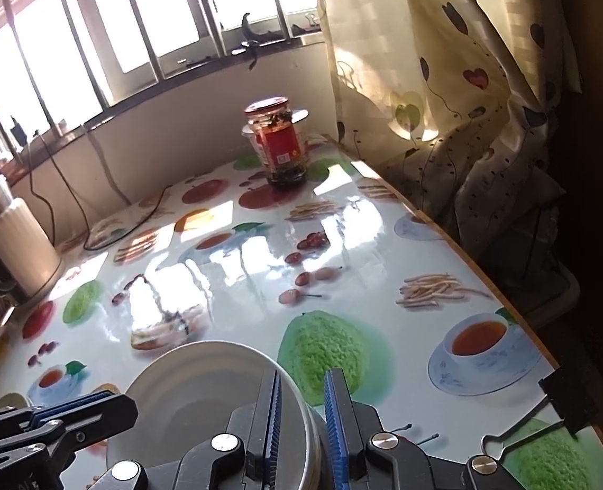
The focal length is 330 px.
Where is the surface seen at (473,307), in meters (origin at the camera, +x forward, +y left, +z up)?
(0.244, -0.146, -0.048)

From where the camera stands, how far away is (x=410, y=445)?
6.8cm

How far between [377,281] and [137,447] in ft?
0.787

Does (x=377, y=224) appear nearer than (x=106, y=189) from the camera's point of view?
Yes

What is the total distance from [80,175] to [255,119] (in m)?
0.492

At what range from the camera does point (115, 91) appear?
61.6cm

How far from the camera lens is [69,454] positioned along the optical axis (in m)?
0.086

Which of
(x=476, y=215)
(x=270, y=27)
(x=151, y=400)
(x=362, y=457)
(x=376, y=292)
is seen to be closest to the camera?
(x=362, y=457)

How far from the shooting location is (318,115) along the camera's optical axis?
2.271ft

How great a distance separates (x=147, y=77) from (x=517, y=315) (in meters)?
0.802

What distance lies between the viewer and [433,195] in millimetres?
546

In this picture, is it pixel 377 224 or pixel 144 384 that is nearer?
pixel 144 384

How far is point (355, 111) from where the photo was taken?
23.08 inches

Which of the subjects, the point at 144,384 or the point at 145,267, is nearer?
the point at 144,384

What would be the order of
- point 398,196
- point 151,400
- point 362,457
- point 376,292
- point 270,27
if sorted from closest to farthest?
point 362,457
point 151,400
point 376,292
point 398,196
point 270,27

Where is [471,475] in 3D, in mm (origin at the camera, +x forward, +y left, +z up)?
(54, -40, -51)

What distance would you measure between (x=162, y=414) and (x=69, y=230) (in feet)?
2.460

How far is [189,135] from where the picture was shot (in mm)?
659

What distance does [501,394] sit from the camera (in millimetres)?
179

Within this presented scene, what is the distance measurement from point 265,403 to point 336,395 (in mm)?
23

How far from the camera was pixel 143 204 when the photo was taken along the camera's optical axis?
2.077 ft

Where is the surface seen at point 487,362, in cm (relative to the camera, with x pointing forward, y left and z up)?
(20.2, -14.0, -8.3)

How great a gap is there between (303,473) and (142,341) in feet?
0.872
